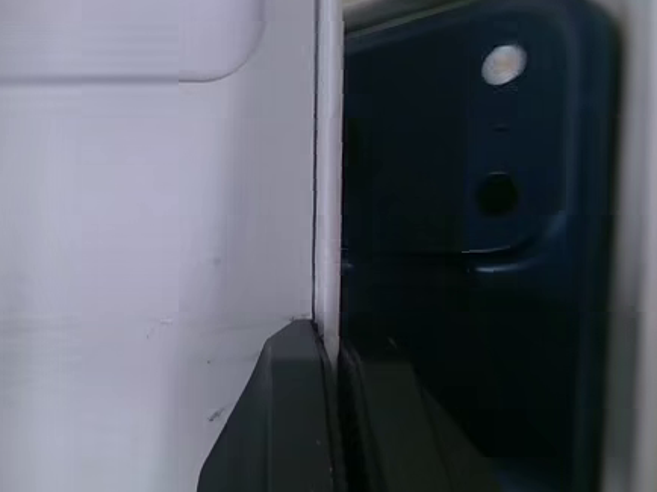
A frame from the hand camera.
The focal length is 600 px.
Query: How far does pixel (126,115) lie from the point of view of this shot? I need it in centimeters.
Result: 10.5 cm
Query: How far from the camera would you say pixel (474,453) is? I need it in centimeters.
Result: 6.6 cm
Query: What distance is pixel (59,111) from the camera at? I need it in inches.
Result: 4.1 in
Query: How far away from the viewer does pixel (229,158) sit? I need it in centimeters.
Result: 10.3 cm
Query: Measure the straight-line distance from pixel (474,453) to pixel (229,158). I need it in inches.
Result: 2.5 in
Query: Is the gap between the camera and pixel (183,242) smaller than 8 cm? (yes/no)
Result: no
